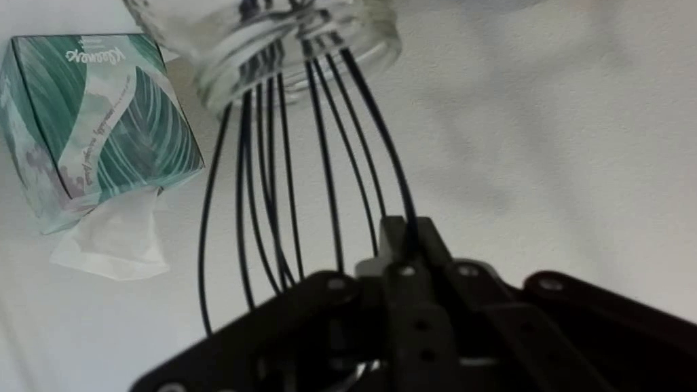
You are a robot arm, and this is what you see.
- What is the true 3D distance from the point at <1, 376> to the point at <93, 223> (meters)?
- approx 0.479m
- What is the true 3D distance from the point at <212, 310> to the point at <547, 207> (meters)?
- approx 0.518m
- What is the true 3D distance from the point at <660, 2> to the point at <359, 163> (meters)?
- approx 0.501m
- Give the depth of the point at <212, 310> relative to the camera. I need it in meters.
- I'd estimate 0.713m.
